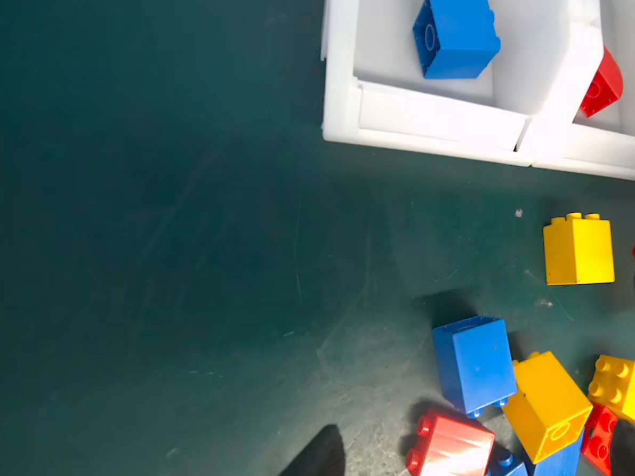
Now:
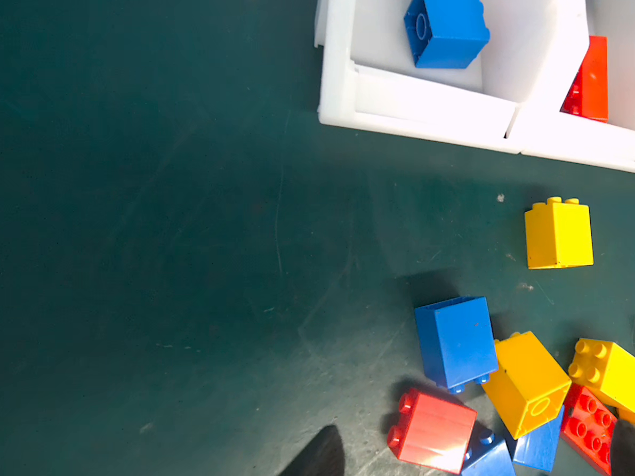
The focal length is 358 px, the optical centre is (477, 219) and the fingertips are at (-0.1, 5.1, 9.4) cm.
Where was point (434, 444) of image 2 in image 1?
[452, 467]
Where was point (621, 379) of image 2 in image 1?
out of view
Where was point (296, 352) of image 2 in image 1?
[315, 375]
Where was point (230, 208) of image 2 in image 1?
[247, 231]
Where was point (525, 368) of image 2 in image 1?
[545, 392]
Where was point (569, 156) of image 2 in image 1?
[583, 168]
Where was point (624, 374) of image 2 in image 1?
out of view
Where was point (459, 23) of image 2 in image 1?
[469, 33]
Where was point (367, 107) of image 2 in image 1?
[372, 123]
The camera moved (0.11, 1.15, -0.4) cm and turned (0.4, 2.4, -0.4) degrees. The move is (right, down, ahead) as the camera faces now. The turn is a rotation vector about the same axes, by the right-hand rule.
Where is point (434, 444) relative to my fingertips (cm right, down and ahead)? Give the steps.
In image 1: (452, 467)
Lens distortion: small
Without the rotation = (452, 467) rotated by (-0.4, -2.4, 0.4) degrees = (435, 471)
Shift in y = 471 − 444 = 27 px
Pixels from centre = 471 − 219 = 252 px
Depth = (focal length × move down − pixels from centre × move ahead) / shift = (358 × 1.15 − 252 × (-0.4)) / 27 = (411.7 − (-100.8)) / 27 = 512.5 / 27 = 19.0 cm
Right of the camera ≈ -2.2 cm
Down from the camera ≈ 11.1 cm
Offset = (right, down, depth) − fingertips = (-2.2, 11.1, 19.0) − (-0.1, 5.1, 9.4) = (-2.1, 6.0, 9.6) cm
Would closing now pinch that exact spot? no
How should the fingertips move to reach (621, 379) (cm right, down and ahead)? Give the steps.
In image 1: out of view, so can't triangulate
Depth by eye ≈ 24.1 cm
Right of the camera ≈ 9.7 cm
Down from the camera ≈ 10.0 cm
Offset = (right, down, depth) − fingertips = (9.7, 10.0, 24.1) − (-0.1, 5.1, 9.4) = (9.8, 4.9, 14.7) cm
Would closing now pinch that exact spot? no
